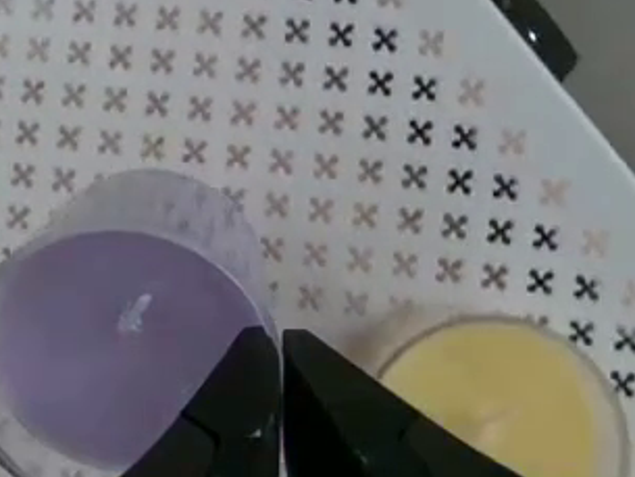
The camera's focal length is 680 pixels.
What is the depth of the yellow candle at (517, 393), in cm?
12.8
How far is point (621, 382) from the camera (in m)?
0.164
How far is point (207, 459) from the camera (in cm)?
6.4
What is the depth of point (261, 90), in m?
0.170
